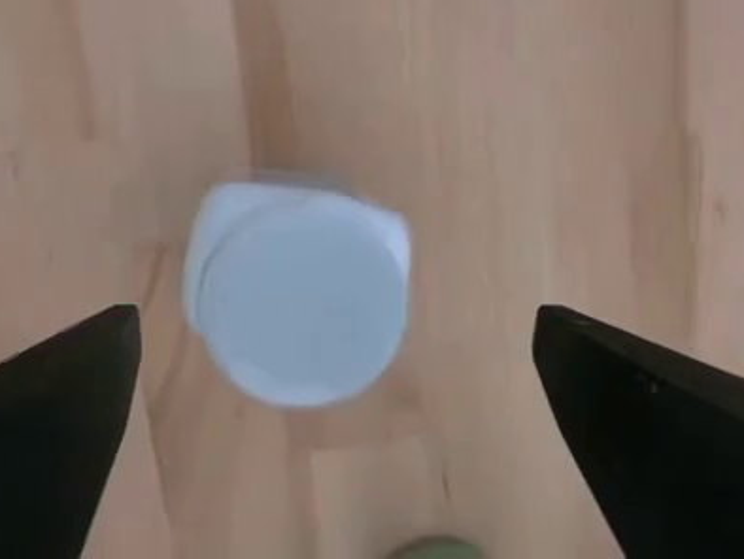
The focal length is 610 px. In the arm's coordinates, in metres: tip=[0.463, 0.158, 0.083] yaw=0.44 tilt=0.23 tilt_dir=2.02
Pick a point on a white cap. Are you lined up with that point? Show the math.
White cap: at (301, 295)
Going straight down, the gripper lands at: (345, 326)
Offset right in the picture ≈ -0.009 m
Offset up in the picture ≈ 0.005 m
Picture right, in the arm's axes = (cos(yaw), sin(yaw)) = (cos(0.44), sin(0.44)) = (0.905, 0.426)
Picture up, in the arm's axes = (-sin(yaw), cos(yaw)) = (-0.426, 0.905)
Move = offset right × picture right + offset up × picture up = -0.009 × (0.905, 0.426) + 0.005 × (-0.426, 0.905) = (-0.010, 0.001) m
New position = tip + move = (0.463, 0.158) + (-0.010, 0.001) = (0.453, 0.159) m
Distance to move = √((-0.010)² + 0.001²) = 0.010 m
Lined up (within 0.02 m)? 0.010 < 0.02, so yes
